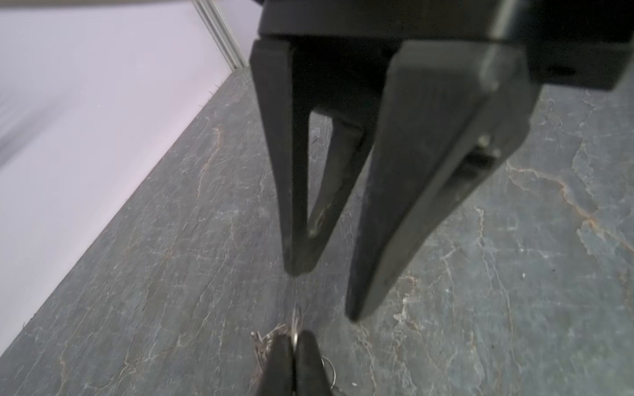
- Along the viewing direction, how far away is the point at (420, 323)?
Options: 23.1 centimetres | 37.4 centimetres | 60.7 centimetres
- 23.1 centimetres
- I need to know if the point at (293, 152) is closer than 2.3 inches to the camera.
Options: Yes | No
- No
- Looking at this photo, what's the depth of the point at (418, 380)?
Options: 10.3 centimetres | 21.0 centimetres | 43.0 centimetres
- 21.0 centimetres
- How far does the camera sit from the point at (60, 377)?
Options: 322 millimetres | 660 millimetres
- 322 millimetres
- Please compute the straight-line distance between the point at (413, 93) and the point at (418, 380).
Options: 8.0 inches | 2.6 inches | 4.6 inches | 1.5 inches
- 8.0 inches
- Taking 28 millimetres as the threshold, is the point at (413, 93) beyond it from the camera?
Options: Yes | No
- Yes
